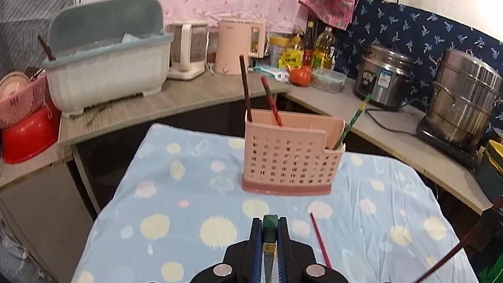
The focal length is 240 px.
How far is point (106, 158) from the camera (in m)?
0.57
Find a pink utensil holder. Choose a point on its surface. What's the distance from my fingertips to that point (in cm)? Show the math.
Where the fingertips would meet: pixel (268, 224), depth ≈ 13.1 cm
Pink utensil holder: pixel (288, 159), depth ≈ 41.9 cm
Ahead = object depth - fingertip depth = 41.9 - 13.1 = 28.8 cm
Right of the fingertips ≈ 3.5 cm
Down from the fingertips ≈ -4.0 cm
Total distance = sqrt(ahead^2 + right^2 + down^2) = sqrt(28.8^2 + 3.5^2 + (-4.0)^2) = 29.3 cm
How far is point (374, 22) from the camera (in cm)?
102.1
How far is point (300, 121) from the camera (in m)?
0.44
